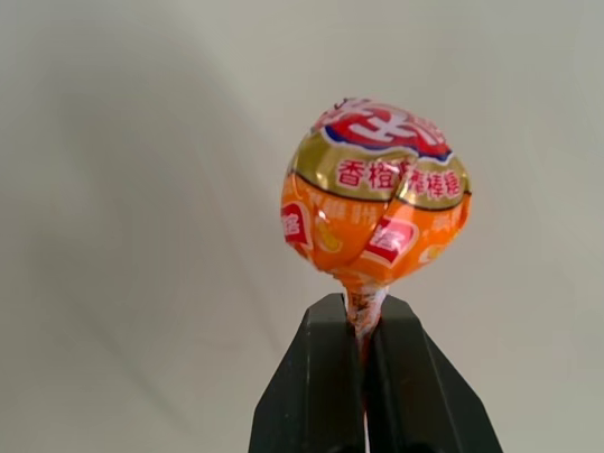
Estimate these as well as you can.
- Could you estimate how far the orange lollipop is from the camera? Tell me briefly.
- Around 6.8 cm.
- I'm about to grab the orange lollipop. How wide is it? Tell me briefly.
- It's about 2.9 cm across.
